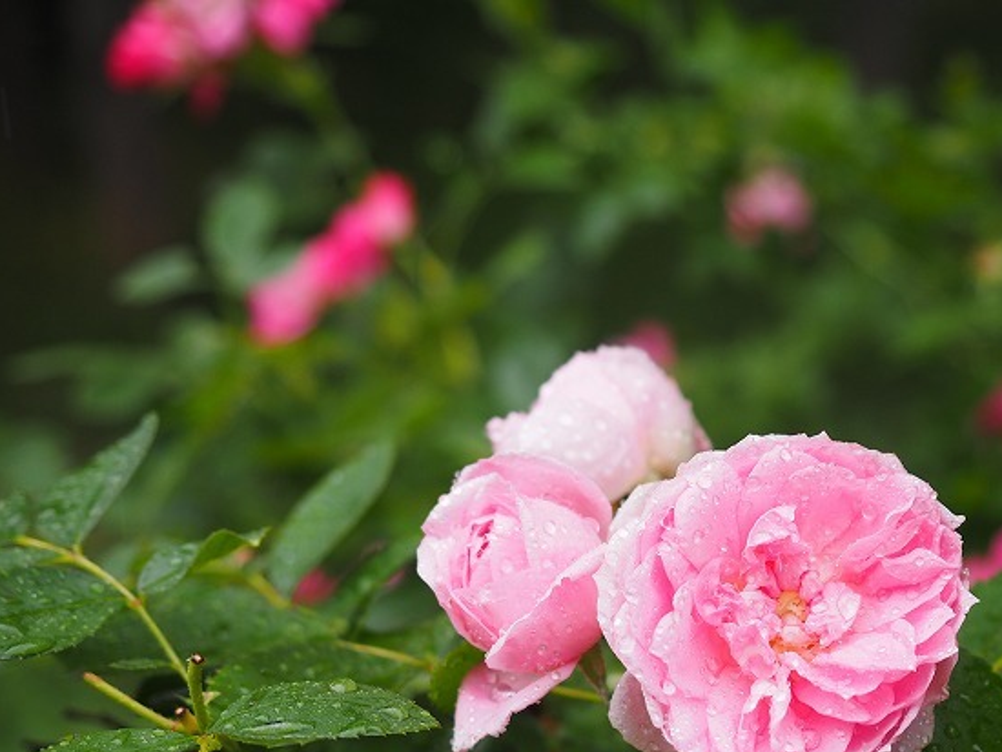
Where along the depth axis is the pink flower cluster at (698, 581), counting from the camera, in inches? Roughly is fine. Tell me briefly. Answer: The pink flower cluster at (698, 581) has a depth from the camera of 15 inches.
